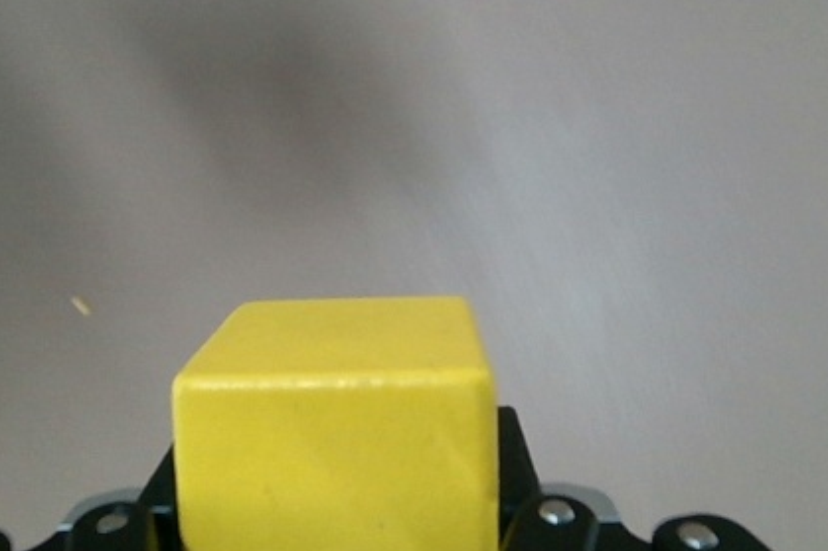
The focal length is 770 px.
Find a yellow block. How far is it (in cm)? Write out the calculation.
Position in the image: (334, 419)
Opposite edges: (176, 467), (496, 467)
Size in the image = 496 - 176 = 320 px
True size ~ 4.9 cm
Distance = focal length * true size / size in the image = 770 * 4.9 / 320 = 11.8 cm
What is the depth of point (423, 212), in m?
0.355
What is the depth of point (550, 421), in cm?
36.0
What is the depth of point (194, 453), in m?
0.117
